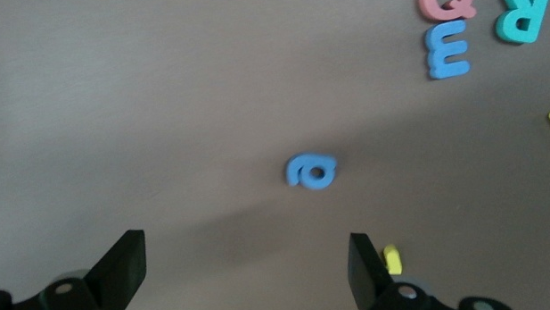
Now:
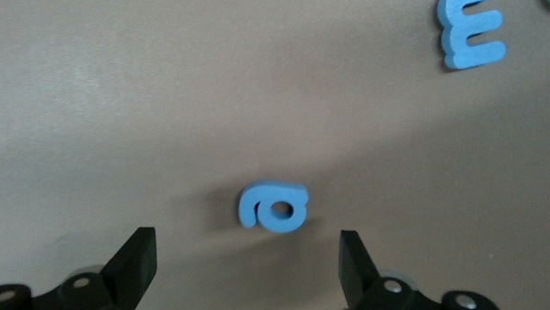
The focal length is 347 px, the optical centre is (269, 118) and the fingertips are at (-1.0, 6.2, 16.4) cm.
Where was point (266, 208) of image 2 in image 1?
[306, 172]
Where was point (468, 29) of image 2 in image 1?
[445, 52]
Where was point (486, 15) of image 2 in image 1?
[457, 43]
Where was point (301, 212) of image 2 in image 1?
[331, 173]
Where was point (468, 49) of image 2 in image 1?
[445, 65]
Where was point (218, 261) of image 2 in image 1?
[268, 211]
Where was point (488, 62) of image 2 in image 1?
[459, 74]
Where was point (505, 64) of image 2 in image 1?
[470, 76]
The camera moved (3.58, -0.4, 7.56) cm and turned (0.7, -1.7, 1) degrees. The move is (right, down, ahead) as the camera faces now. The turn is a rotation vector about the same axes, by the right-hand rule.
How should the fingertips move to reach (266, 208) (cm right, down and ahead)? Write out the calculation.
Match in image 1: (306, 172)
Lens distortion: small
Without the rotation = (306, 172) rotated by (-0.7, 1.7, -1) degrees = (318, 176)
Disparity in x = 318 - 266 = 52 px
Pixels from centre = 318 - 269 = 49 px
Depth = (focal length × move right - pixels from centre × move ahead) / disparity = (347 × 3.58 - 49 × 7.56) / 52 = (1242.26 - 370.44) / 52 = 871.82 / 52 = 16.8 cm
Right of the camera = (x - centre x) × depth / focal length = (266 - 269) × 16.8 / 347 = -0.1 cm
Down from the camera = (y - centre y) × depth / focal length = (208 - 118) × 16.8 / 347 = 4.4 cm
From the fingertips = (right, down, depth) - fingertips = (-0.1, 4.4, 16.8) - (-1.0, 6.2, 16.4) = (0.9, -1.8, 0.4) cm
Would the fingertips close on that exact spot? no
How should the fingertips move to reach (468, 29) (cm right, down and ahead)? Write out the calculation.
Match in image 1: (445, 52)
Lens distortion: small
Without the rotation = (445, 52) rotated by (-0.7, 1.7, -1) degrees = (457, 52)
Disparity in y = 52 - 29 = 23 px
Pixels from centre = 52 - 118 = -66 px
Depth = (focal length × move down - pixels from centre × move ahead) / disparity = (347 × (-0.4) - (-66) × 7.56) / 23 = (-138.8 - (-498.96)) / 23 = 360.16 / 23 = 15.7 cm
Right of the camera = (x - centre x) × depth / focal length = (468 - 269) × 15.7 / 347 = 9.0 cm
Down from the camera = (y - centre y) × depth / focal length = (29 - 118) × 15.7 / 347 = -4.0 cm
From the fingertips = (right, down, depth) - fingertips = (9.0, -4.0, 15.7) - (-1.0, 6.2, 16.4) = (10.0, -10.2, -0.7) cm
Would the fingertips close on that exact spot? no
